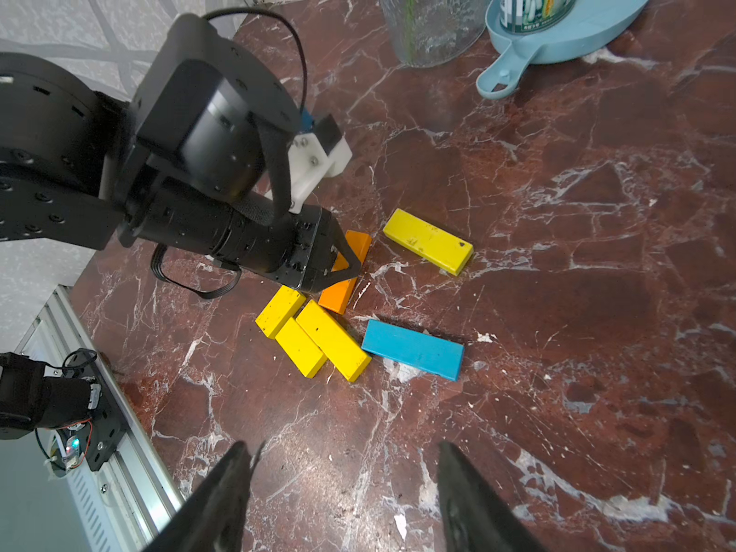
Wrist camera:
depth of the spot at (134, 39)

~22.1 in

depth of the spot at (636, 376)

~9.5 in

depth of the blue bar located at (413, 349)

~11.3 in

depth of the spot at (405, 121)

~15.7 in

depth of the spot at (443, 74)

~15.8 in

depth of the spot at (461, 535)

~3.2 in

